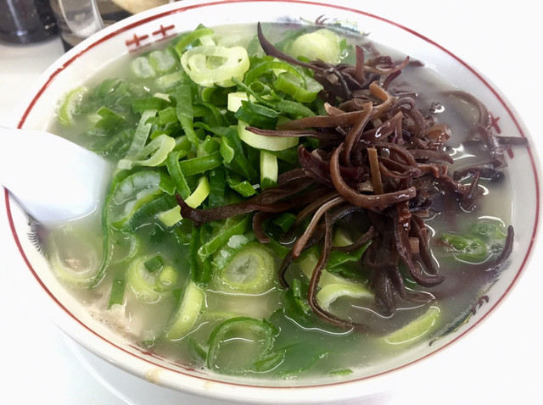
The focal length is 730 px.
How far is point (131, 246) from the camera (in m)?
0.286
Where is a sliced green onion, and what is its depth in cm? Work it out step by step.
Pixel: (239, 344)
Edges: (206, 362), (274, 326)
Apparent size = √((274 − 206)² + (362 − 326)²) = 77 px
Physical size ≈ 2.7 cm
Depth = focal length × physical size / apparent size = 730 × 2.7 / 77 = 25.6 cm
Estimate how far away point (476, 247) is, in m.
0.286
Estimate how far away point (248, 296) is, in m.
0.273
